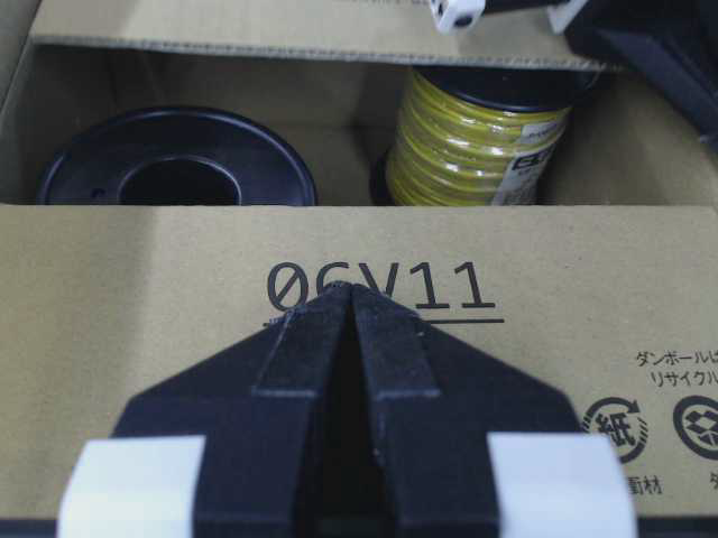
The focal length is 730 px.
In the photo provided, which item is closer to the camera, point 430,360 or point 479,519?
point 479,519

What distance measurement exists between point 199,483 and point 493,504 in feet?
0.103

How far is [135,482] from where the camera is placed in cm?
7.8

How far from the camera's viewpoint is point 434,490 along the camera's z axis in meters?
0.079

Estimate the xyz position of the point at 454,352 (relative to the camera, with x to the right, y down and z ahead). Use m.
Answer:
(0.016, 0.012, 0.113)

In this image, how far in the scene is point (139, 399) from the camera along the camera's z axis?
0.095 metres

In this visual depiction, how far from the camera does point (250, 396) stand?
9.7cm

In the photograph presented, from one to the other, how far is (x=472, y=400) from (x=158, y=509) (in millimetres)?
41

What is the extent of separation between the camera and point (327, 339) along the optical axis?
0.124 m

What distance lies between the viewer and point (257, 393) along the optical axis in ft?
0.322

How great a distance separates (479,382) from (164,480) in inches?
1.75

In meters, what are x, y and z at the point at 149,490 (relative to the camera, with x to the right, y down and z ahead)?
(-0.022, 0.023, 0.078)

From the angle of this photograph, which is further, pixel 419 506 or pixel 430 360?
pixel 430 360

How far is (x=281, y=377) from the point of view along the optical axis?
105 millimetres

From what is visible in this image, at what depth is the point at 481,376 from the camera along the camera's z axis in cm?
10.3

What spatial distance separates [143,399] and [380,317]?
0.050m
